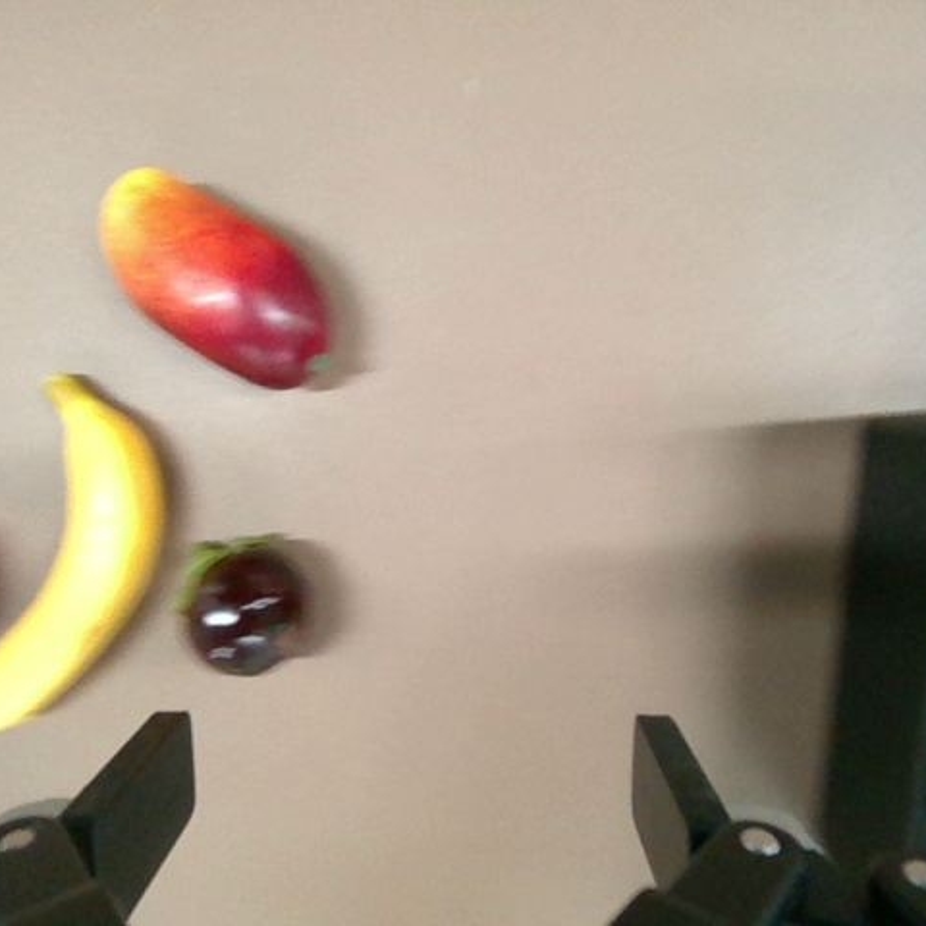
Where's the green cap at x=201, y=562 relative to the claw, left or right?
left
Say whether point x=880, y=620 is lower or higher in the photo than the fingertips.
higher
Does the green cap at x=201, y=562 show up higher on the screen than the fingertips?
yes
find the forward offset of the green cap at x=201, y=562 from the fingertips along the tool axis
0.193 m
